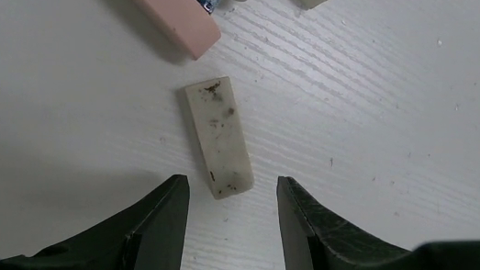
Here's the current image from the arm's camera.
Please report the distance between the lens and the small white boxed eraser at (211,99).
0.159 m
How wide is the small white boxed eraser at (211,99), so I know how far to open the claw?
0.020 m
From end to end, how long is the small white boxed eraser at (211,99)?
0.053 m
